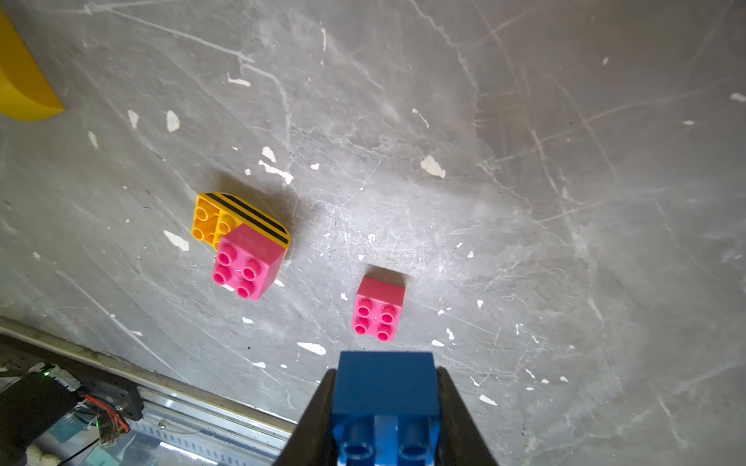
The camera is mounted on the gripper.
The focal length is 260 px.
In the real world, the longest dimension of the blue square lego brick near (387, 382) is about 0.03 m.
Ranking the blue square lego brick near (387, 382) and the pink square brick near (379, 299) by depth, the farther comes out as the pink square brick.
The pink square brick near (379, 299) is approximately 0.03 m in width.
